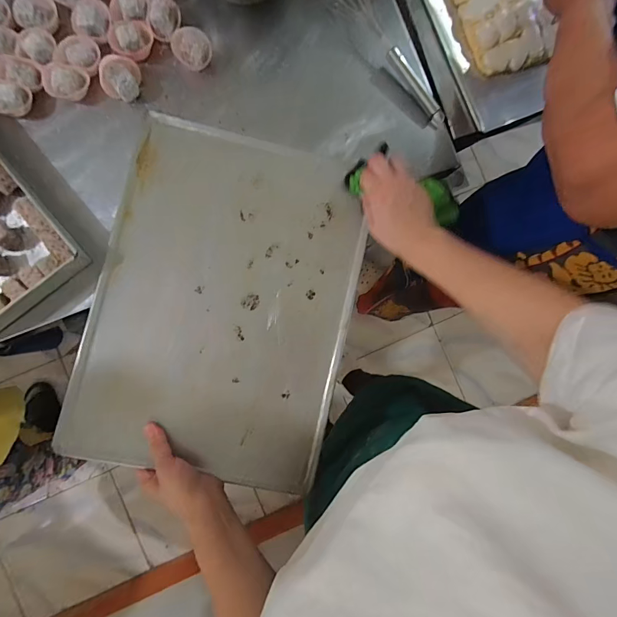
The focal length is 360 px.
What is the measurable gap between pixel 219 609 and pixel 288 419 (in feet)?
0.68

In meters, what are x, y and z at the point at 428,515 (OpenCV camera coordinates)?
(0.066, 0.115, 0.199)

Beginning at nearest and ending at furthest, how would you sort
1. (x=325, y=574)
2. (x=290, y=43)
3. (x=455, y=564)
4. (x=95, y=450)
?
(x=455, y=564) < (x=325, y=574) < (x=95, y=450) < (x=290, y=43)

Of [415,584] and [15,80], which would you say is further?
[15,80]

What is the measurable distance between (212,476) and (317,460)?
0.448ft

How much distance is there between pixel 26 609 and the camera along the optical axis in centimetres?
114.3

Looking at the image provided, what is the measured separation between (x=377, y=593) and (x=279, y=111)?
1.750 feet

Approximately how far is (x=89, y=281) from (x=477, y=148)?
51.06 inches

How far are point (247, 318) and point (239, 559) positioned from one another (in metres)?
0.28

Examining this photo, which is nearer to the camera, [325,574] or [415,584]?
[415,584]

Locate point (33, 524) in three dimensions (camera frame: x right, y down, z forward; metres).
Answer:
(-0.865, 0.679, 1.136)

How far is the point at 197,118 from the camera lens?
1.584 feet

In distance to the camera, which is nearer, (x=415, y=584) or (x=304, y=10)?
(x=415, y=584)

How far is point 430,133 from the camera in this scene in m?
0.51

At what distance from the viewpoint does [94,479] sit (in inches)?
47.34

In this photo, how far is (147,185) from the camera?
1.556 feet

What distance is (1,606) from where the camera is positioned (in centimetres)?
121.1

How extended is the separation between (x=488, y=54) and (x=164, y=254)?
534 millimetres

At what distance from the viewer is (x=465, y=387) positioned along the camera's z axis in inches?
51.51

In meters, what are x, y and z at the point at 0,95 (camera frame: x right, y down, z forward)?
(-0.378, -0.261, 0.442)

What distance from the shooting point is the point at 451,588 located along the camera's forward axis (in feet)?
0.55

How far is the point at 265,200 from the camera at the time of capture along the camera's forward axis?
494 mm

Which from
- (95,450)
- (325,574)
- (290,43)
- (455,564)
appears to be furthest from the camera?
(290,43)
